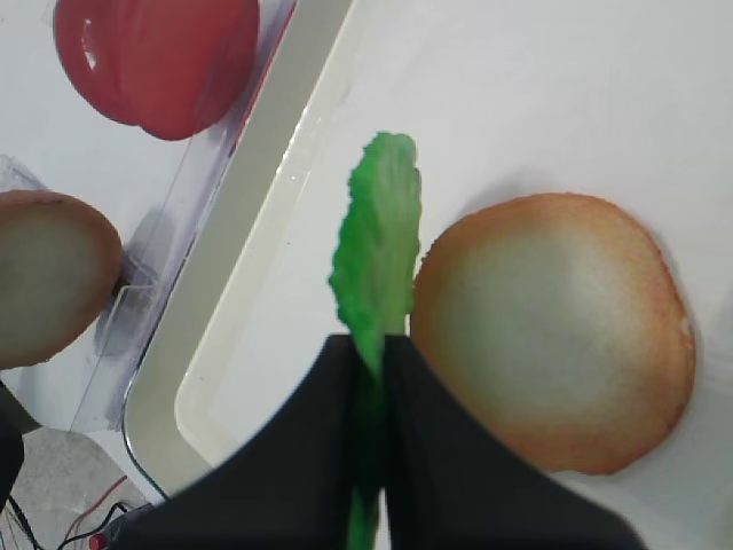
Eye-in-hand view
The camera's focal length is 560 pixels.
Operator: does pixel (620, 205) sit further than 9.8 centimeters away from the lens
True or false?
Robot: True
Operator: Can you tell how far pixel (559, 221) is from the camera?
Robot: It's roughly 19.2 centimeters from the lens.
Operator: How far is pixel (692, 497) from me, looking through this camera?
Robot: Approximately 18.5 centimeters.
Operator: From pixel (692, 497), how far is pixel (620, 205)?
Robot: About 10.0 centimeters.
